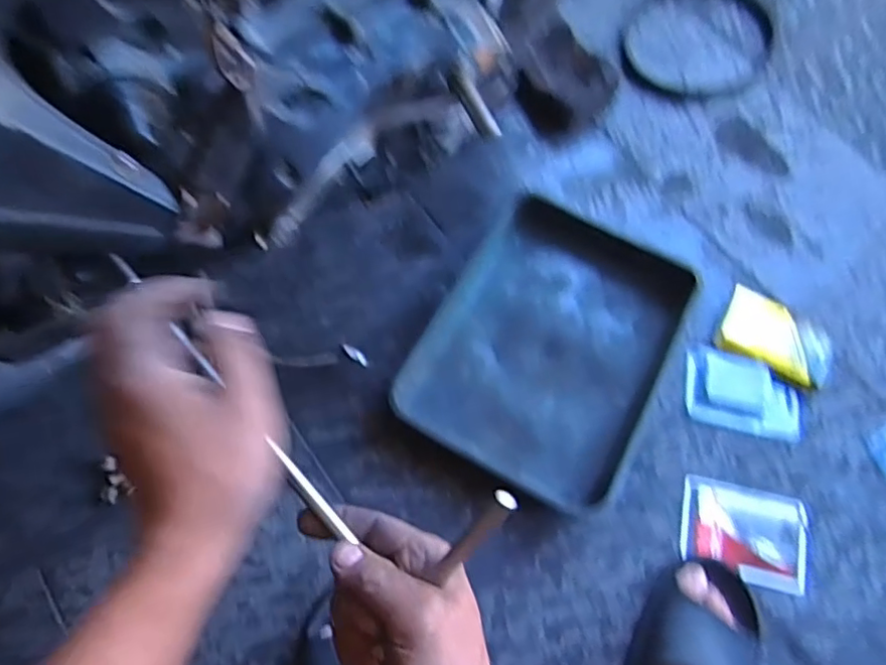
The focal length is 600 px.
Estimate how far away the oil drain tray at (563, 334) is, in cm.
72.6
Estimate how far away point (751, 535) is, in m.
0.662
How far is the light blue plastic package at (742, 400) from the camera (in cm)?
72.8
